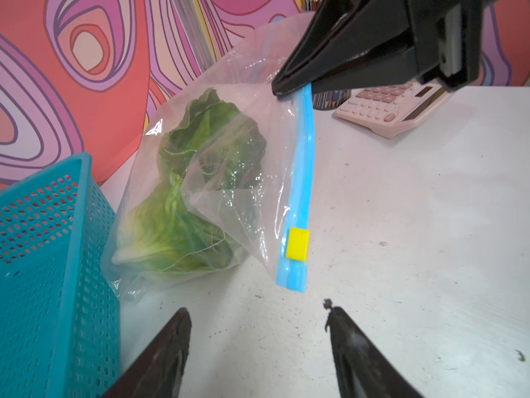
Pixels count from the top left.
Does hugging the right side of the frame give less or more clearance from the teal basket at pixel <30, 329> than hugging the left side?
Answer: more
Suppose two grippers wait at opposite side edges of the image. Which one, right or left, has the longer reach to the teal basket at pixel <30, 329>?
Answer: right
